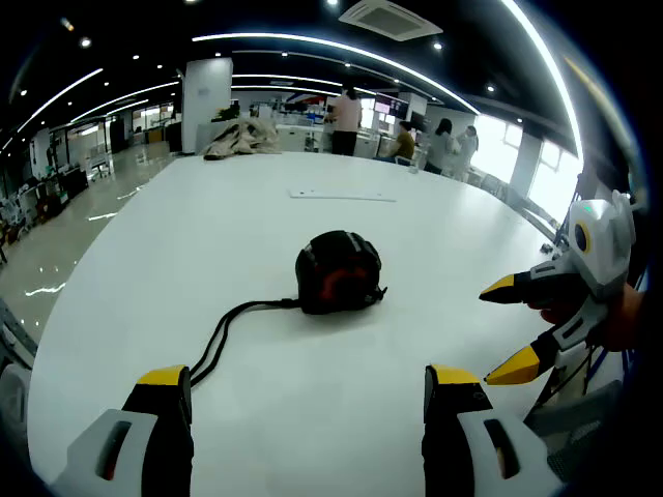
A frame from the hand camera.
Is the spot at (131, 299) at less than 45cm from the camera?
Yep.
Camera distance of the spot at (461, 112)? Roughly is fine.
400cm.
Report the depth value at the spot at (342, 115). Roughly is fine.
239cm.
camera to the spot at (297, 380) distance pls
Roughly is fine.
18cm.
In the actual world, the spot at (460, 224) is how far from the spot at (461, 112)? Roughly is fine.
639cm.
Can you tell how far the spot at (250, 370) is from the camera? Roughly is fine.
18cm.
